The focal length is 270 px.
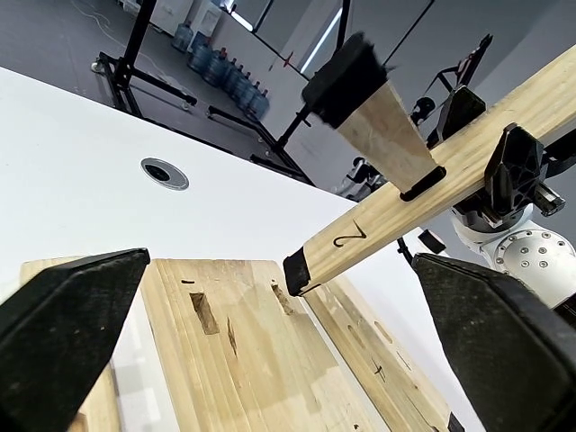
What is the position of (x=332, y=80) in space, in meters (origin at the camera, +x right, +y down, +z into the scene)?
(0.016, -0.056, 0.099)

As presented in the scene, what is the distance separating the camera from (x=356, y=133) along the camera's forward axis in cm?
12.0

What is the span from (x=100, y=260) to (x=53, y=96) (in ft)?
1.21

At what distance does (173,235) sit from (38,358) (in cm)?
23.6

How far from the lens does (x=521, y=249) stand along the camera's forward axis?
0.26 meters

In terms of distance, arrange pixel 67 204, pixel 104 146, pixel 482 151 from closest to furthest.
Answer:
pixel 482 151, pixel 67 204, pixel 104 146

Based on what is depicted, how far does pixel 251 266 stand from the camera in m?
0.27

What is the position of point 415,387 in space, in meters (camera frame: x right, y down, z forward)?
(0.138, 0.164, 0.296)

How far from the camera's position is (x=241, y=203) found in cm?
41.1

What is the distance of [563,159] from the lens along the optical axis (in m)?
0.19

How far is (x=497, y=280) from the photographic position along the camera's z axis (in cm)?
6.3

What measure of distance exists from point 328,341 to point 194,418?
0.18 m

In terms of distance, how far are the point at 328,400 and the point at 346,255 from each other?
0.373ft

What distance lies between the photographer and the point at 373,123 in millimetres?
119

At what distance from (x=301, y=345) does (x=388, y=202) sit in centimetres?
13.8

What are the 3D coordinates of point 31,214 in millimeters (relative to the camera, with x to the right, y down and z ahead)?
(-188, -16, 200)

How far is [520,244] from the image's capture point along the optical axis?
0.842ft

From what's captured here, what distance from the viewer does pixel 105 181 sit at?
0.27 metres

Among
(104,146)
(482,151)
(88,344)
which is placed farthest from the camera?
(104,146)

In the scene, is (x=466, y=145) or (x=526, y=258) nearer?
(x=466, y=145)

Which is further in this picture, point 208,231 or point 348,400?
point 208,231

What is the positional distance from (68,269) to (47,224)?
18.8 cm

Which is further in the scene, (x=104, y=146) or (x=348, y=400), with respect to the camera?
(x=104, y=146)
